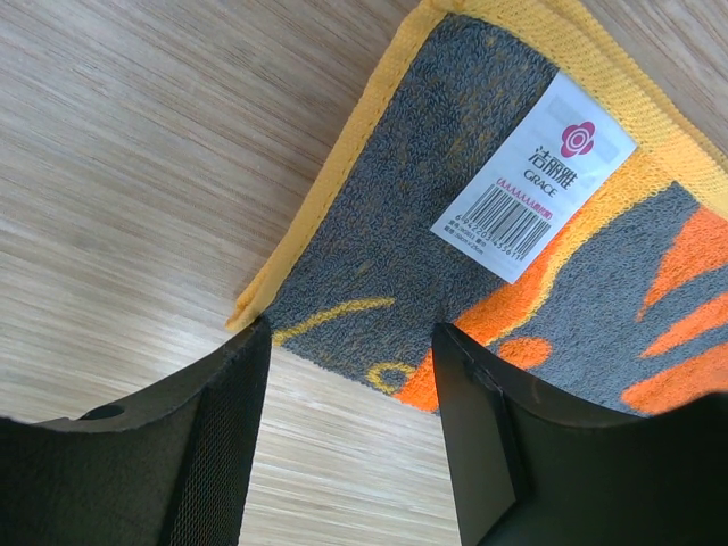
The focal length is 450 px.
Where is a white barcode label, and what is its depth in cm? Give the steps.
Position in the image: (567, 147)
Opposite edges: (474, 259), (600, 107)
Apparent size = √((600 - 474)² + (259 - 107)²) = 197 px
Real size ≈ 5.2 cm
Depth = focal length · real size / apparent size = 450 · 5.2 / 197 = 11.9 cm
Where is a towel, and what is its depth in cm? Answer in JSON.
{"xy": [615, 315], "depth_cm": 16.0}
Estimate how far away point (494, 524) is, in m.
0.086
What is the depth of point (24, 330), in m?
0.143
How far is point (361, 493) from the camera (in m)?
0.227
